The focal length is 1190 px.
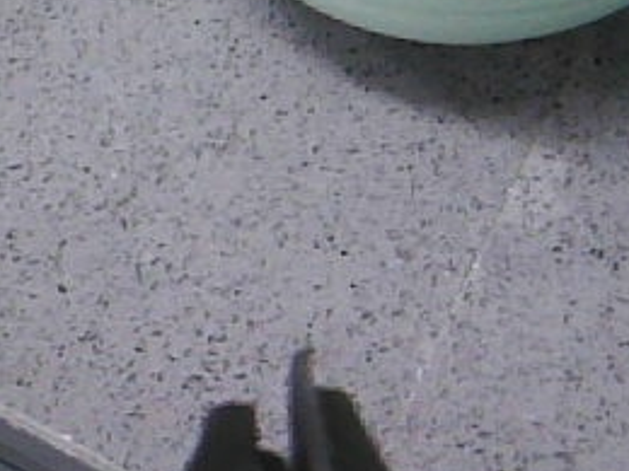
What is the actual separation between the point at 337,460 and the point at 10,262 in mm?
258

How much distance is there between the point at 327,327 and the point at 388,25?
0.275ft

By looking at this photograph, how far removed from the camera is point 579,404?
1.035 ft

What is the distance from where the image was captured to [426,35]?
1.049 feet

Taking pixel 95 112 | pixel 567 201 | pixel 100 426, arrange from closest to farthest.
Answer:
1. pixel 100 426
2. pixel 567 201
3. pixel 95 112

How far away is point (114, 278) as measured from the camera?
1.108 feet

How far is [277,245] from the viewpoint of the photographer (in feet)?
1.12

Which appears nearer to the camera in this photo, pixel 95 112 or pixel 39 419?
pixel 39 419

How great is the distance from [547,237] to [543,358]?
0.04 metres

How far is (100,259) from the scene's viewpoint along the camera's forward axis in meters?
0.34

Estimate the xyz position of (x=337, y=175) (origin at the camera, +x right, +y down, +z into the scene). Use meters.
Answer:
(0.007, -0.018, 0.351)

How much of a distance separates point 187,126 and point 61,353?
80 mm

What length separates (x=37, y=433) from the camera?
31.7cm

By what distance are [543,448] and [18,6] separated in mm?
216

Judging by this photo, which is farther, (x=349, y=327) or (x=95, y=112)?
(x=95, y=112)

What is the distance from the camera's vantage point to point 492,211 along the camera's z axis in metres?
0.34

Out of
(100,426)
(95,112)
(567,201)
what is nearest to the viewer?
(100,426)

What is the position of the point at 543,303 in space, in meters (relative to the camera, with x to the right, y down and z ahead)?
(0.062, 0.018, 0.329)

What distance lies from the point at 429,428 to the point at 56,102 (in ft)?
0.50

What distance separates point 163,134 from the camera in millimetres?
360

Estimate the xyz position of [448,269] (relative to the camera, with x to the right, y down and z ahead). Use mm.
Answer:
(37, 9, 335)

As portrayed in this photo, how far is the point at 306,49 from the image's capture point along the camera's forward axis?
0.37m
